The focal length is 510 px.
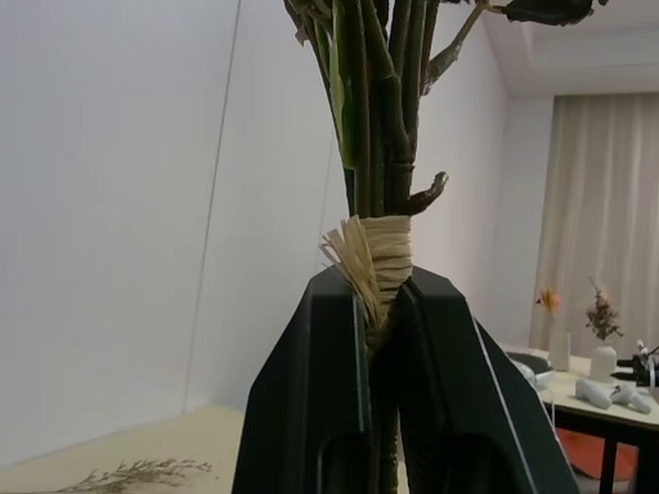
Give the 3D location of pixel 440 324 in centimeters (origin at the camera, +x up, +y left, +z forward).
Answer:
(-1.1, -1.5, 7.0)

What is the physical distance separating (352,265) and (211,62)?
0.765 meters

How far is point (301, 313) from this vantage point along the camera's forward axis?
7.4cm

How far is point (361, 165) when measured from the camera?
0.298 feet

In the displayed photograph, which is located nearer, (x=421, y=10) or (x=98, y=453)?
(x=421, y=10)

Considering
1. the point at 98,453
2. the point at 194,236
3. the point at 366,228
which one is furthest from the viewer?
the point at 194,236

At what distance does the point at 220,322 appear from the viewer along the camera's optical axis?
0.851 metres

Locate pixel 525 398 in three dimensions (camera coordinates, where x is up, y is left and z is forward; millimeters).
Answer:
(-19, -25, 64)

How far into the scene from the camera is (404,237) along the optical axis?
3.40 inches

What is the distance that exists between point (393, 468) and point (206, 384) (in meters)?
0.806

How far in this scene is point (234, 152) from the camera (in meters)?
0.838

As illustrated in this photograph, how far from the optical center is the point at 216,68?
0.781 m

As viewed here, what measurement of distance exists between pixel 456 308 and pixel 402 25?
0.054 m

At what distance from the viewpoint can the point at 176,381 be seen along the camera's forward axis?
30.67 inches

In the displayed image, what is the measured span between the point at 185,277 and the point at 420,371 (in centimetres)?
74.5

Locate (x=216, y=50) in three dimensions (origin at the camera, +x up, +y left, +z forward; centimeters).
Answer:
(30.1, 17.2, 77.6)

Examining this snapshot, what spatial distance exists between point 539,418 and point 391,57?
6.6cm

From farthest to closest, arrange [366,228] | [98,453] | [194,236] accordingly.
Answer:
[194,236]
[98,453]
[366,228]

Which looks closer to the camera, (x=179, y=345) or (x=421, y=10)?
(x=421, y=10)

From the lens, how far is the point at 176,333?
30.37 inches

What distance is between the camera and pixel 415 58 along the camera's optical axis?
0.308ft

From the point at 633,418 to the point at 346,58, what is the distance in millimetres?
1476
